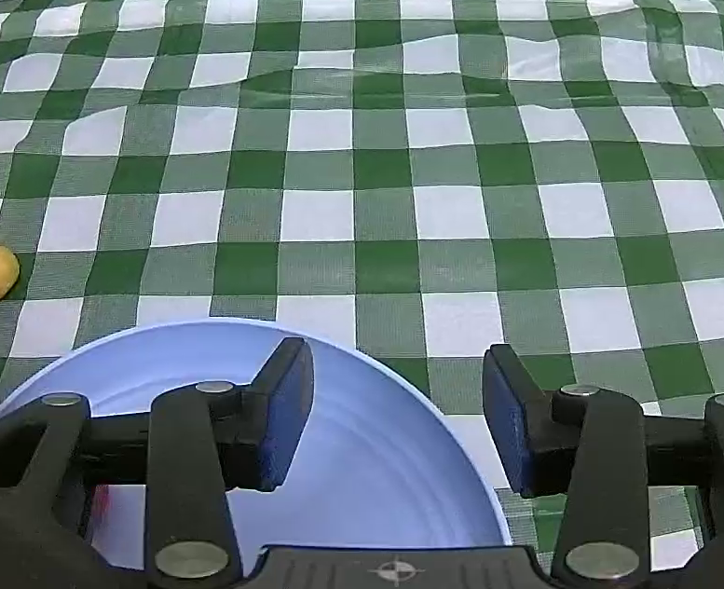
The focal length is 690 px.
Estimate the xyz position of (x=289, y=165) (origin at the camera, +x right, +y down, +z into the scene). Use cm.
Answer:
(-3.6, -6.3, 33.9)

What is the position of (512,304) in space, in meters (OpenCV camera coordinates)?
(0.065, 0.005, 0.296)

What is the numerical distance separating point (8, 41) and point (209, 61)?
0.153 m

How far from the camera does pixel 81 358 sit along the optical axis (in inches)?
9.86

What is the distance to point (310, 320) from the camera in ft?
0.954

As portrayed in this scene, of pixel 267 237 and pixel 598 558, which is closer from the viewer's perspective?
pixel 598 558

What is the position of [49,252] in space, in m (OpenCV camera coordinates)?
(-0.150, -0.016, 0.312)

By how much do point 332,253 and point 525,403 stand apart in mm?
212

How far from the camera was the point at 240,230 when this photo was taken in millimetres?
315

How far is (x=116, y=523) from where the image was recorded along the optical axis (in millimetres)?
207

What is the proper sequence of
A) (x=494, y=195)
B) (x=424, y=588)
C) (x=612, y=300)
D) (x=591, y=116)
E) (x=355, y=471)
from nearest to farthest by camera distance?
(x=424, y=588) < (x=355, y=471) < (x=612, y=300) < (x=494, y=195) < (x=591, y=116)

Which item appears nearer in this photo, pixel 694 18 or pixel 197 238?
pixel 197 238

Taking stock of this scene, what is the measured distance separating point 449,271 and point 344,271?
4.6 centimetres

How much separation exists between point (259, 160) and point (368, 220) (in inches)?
2.61

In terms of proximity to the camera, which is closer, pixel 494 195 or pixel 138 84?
pixel 494 195

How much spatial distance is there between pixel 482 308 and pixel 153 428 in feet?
0.729

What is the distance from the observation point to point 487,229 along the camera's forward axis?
317 mm

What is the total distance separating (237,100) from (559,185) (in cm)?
17.7

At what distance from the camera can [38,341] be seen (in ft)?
0.940

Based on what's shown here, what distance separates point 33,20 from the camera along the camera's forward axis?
41.4 cm

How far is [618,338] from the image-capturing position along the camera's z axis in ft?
0.941

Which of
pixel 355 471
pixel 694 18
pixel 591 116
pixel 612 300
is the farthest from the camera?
pixel 694 18

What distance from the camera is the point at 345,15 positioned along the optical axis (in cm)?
40.8
